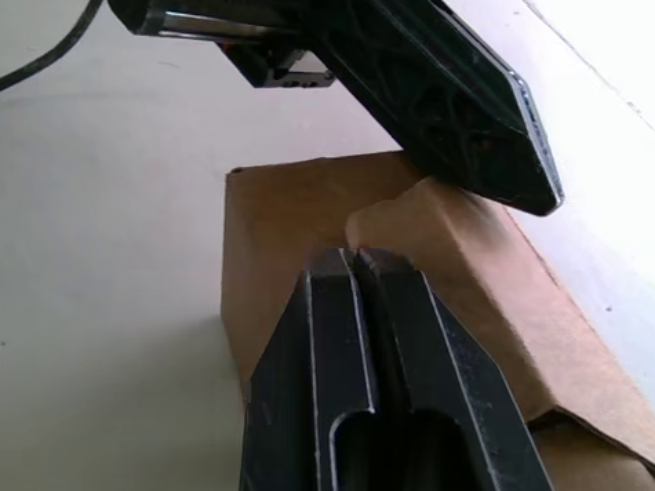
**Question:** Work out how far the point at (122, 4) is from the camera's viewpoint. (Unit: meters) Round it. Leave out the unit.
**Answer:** 0.10

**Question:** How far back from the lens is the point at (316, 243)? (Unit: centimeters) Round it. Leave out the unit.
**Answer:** 12

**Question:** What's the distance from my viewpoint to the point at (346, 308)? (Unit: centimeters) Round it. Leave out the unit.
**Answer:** 8

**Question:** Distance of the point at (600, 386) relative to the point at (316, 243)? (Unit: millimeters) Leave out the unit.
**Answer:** 59

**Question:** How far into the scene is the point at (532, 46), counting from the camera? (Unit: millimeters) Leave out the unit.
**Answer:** 309

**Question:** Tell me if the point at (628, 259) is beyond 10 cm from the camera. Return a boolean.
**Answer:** true

